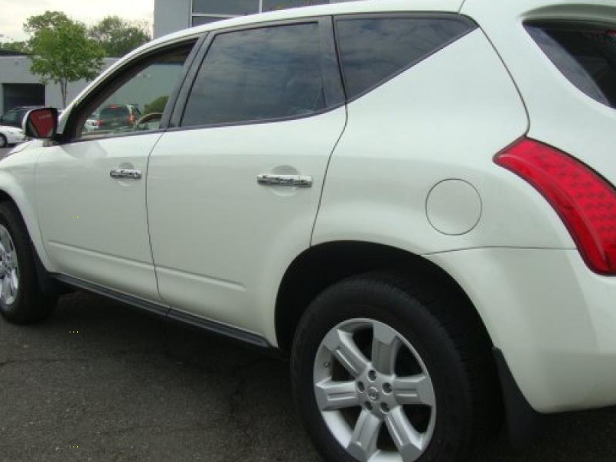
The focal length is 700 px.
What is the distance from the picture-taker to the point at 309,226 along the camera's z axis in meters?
2.50

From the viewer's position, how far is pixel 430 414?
2.29m

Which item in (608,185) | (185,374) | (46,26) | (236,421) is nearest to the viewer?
(608,185)

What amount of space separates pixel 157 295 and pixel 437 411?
5.15 ft

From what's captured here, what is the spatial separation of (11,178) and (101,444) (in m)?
2.05

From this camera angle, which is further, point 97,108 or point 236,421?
point 97,108

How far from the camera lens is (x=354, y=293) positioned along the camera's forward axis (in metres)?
2.35

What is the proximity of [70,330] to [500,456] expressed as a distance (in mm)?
2773

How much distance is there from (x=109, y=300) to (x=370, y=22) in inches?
77.9

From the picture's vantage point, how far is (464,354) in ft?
6.97

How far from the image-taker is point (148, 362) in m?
3.84

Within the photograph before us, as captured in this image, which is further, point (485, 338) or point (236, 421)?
point (236, 421)

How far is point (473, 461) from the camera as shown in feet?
7.37

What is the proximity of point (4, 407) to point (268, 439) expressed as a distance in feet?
4.14

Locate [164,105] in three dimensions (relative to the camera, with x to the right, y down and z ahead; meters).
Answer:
(-0.69, -0.60, 3.37)

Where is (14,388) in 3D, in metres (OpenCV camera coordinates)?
(-1.44, 0.78, 3.44)

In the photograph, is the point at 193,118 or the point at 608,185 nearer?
the point at 608,185

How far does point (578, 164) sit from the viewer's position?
6.58ft

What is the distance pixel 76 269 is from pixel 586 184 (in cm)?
278

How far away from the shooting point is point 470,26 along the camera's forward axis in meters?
2.34

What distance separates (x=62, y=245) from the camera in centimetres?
387

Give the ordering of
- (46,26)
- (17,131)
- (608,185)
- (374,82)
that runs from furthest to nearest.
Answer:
(46,26), (17,131), (374,82), (608,185)

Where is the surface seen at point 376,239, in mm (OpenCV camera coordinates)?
(223, 26, 2281)
